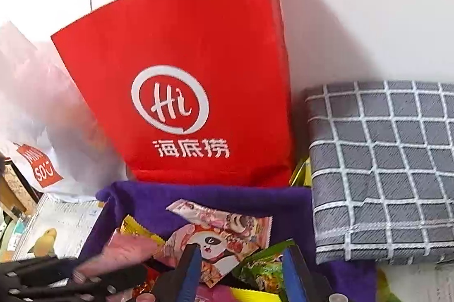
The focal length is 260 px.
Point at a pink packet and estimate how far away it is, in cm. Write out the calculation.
Location: (249, 229)
Opposite edges: (179, 215), (270, 233)
Size in pixels = √((270 - 179)² + (233 - 215)²) = 93 px
Real size ≈ 10.9 cm
Depth = focal length · real size / size in pixels = 260 · 10.9 / 93 = 30.5 cm
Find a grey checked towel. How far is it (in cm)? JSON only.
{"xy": [419, 169], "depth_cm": 24.4}
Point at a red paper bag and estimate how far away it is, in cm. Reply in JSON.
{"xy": [180, 70], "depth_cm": 20.7}
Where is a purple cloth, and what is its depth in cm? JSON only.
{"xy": [143, 200], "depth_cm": 35.0}
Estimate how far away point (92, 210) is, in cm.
38.0
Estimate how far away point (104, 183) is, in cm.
35.9
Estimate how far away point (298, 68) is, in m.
0.31
